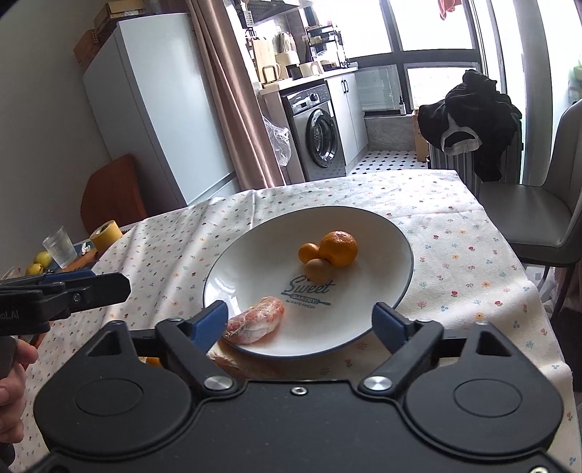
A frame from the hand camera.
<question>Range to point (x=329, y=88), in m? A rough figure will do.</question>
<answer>Estimated at 1.93 m.</answer>
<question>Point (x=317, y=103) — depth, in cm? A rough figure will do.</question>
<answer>The depth is 179 cm.</answer>
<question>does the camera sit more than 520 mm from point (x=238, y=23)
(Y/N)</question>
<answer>Y</answer>
